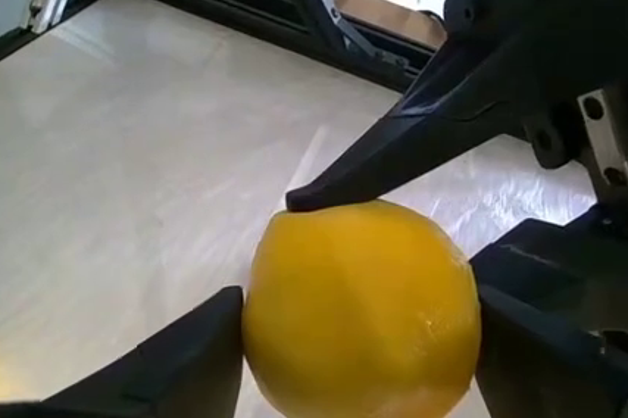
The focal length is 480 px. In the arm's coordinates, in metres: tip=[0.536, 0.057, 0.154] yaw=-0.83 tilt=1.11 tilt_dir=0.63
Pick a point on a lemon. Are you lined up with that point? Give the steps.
Lemon: pixel (269, 334)
Going straight down, the gripper lands at: (365, 306)
Gap right in the picture ≈ -0.022 m
Gap up in the picture ≈ -0.014 m
Picture right, in the arm's axes = (cos(yaw), sin(yaw)) = (cos(-0.83), sin(-0.83)) = (0.675, -0.738)
Picture up, in the arm's axes = (-sin(yaw), cos(yaw)) = (0.738, 0.675)
Move = gap right × picture right + gap up × picture up = -0.022 × (0.675, -0.738) + (-0.014) × (0.738, 0.675) = (-0.025, 0.007) m
Goal = tip + move = (0.536, 0.057) + (-0.025, 0.007) = (0.511, 0.064) m
Distance to move = √((-0.025)² + 0.007²) = 0.026 m
Lined up (within 0.02 m)? 0.026 ≥ 0.02, so no
